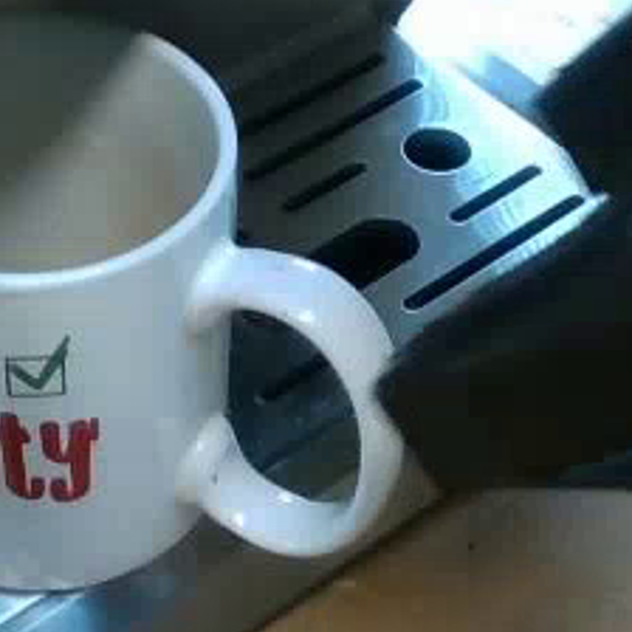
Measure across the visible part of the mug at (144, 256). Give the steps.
Actual span: about 11.0 cm
Opposite edges: (116, 33), (180, 540)
Span in the image = sqrt((180 - 116)^2 + (540 - 33)^2) = 511 px
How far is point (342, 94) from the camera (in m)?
0.485
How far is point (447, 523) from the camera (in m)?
0.460
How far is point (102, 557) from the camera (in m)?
0.368
